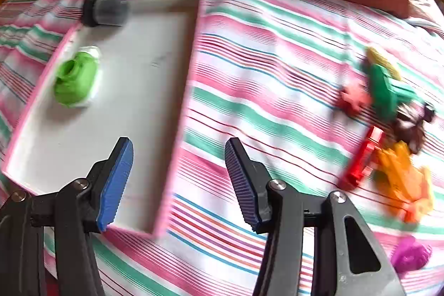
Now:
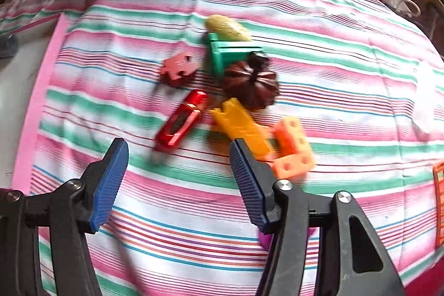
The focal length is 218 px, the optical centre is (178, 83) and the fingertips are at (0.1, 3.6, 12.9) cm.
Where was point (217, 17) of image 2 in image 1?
[375, 47]
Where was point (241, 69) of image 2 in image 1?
[407, 113]
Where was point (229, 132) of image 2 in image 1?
[393, 174]
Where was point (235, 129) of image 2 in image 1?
[402, 172]
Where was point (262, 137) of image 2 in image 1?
[417, 183]
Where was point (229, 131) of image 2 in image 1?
[395, 173]
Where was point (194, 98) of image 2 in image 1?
[375, 136]
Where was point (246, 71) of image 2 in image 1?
[412, 116]
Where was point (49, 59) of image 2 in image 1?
[196, 45]
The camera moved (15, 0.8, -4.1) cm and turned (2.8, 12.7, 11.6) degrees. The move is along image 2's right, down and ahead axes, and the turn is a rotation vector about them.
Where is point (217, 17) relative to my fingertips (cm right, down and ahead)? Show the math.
In image 1: (375, 47)
Lens distortion: too large to triangulate
Depth ≈ 29.4 cm
Right of the camera ≈ 5.4 cm
Down from the camera ≈ -9.3 cm
From the fingertips = (right, down, depth) - fingertips = (5.4, -9.3, 29.4) - (0.1, 3.6, 12.9) = (5.3, -12.9, 16.5) cm
Between the fingers? no
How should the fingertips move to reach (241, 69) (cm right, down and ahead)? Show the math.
In image 1: (407, 113)
Lens distortion: too large to triangulate
Depth ≈ 22.4 cm
Right of the camera ≈ 6.7 cm
Down from the camera ≈ -1.5 cm
From the fingertips = (right, down, depth) - fingertips = (6.7, -1.5, 22.4) - (0.1, 3.6, 12.9) = (6.6, -5.1, 9.5) cm
Between the fingers? no
